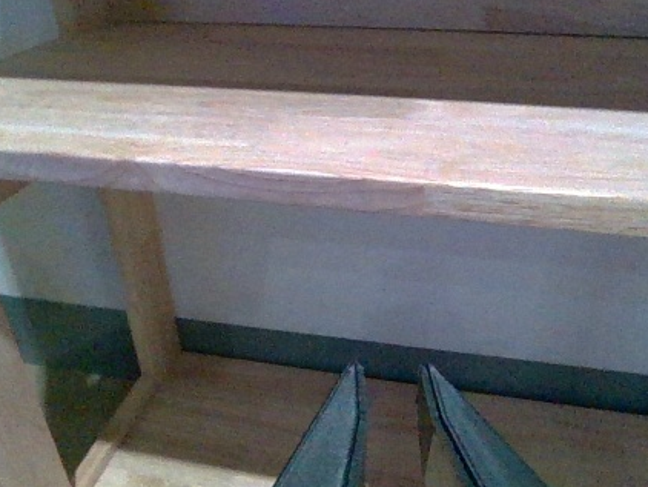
- sensor-to-spot at (287,140) distance: 0.305 m
- Distance (the spot at (458,446), the spot at (5,157)): 0.296 m
- estimated depth of the spot at (112,168): 0.295 m
- the spot at (5,157) camera range: 0.306 m
